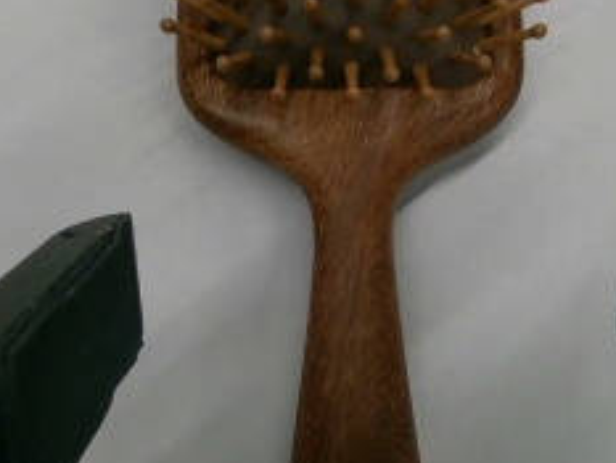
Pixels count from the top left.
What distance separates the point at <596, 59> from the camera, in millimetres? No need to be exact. Somewhere near 149 millimeters.
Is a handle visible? yes
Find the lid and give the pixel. I can't find the lid in this picture.
